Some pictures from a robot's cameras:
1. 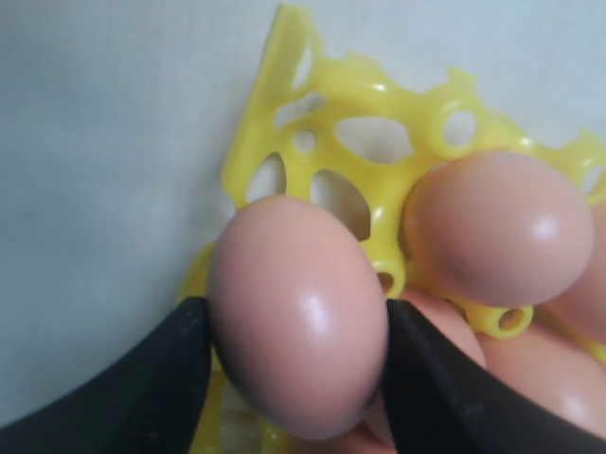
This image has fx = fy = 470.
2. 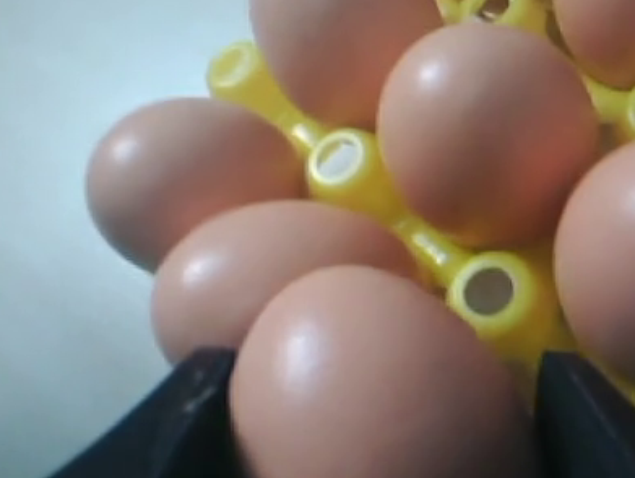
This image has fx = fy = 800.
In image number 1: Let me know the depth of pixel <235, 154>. Approximately 12.5 centimeters.
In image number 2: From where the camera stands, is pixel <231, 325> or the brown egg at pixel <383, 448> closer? The brown egg at pixel <383, 448>.
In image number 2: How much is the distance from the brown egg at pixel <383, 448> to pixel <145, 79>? Approximately 22.1 centimeters.
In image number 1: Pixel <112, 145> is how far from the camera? Approximately 14.9 centimeters.
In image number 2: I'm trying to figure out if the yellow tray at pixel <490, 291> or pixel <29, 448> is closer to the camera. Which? The yellow tray at pixel <490, 291>.
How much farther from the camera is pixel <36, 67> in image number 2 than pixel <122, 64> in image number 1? 17.4 centimeters.
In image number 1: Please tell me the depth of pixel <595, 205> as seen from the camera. Approximately 14.3 centimeters.
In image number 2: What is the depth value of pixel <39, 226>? Approximately 27.5 centimeters.
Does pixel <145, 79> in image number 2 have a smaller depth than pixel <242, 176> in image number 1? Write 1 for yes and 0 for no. 0
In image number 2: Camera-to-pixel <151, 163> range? Approximately 16.6 centimeters.
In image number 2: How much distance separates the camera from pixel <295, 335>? Approximately 10.0 centimeters.
